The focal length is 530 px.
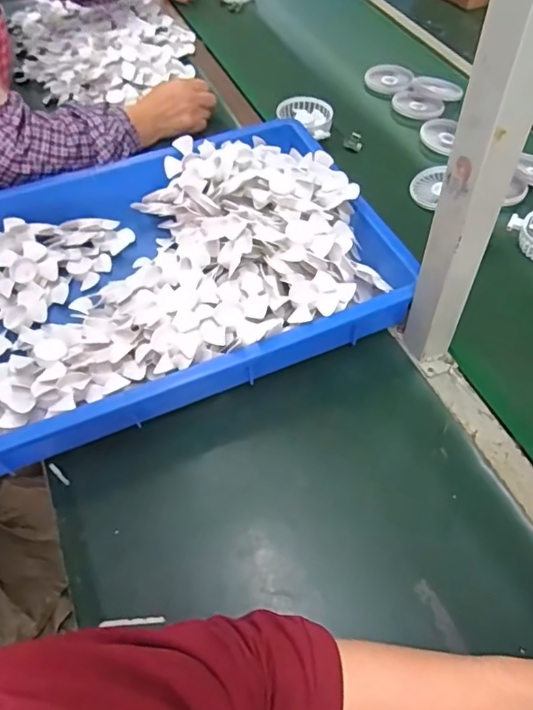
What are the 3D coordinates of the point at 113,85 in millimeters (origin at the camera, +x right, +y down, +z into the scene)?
(-257, -455, 915)

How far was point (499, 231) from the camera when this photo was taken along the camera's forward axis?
70.0cm

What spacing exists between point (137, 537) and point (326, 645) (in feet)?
0.68

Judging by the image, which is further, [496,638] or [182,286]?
[182,286]

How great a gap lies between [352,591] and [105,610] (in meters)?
0.22

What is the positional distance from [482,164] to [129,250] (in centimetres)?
45.8

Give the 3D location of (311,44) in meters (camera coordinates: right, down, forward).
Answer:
(0.093, -0.620, 1.055)

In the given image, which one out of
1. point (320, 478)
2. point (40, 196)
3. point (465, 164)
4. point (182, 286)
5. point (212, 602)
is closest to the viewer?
point (465, 164)

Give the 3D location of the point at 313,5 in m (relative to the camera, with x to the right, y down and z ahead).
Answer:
(0.105, -0.768, 1.164)

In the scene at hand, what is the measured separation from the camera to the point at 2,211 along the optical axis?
696 mm

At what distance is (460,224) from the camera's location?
43.7 cm

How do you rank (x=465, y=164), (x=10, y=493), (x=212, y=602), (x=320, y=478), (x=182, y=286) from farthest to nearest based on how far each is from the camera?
(x=10, y=493) > (x=182, y=286) > (x=320, y=478) > (x=212, y=602) > (x=465, y=164)

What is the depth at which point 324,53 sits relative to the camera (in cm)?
102.4

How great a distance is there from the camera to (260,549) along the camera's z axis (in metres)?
0.49

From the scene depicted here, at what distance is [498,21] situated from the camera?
0.33m

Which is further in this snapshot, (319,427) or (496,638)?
(319,427)

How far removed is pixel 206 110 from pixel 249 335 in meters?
0.50

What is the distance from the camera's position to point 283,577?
0.47 m

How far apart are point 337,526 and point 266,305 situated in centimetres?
23.6

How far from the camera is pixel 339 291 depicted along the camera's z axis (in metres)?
0.57

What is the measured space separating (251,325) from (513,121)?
0.29 meters

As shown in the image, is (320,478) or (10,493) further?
(10,493)

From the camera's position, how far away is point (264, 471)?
52.7 centimetres
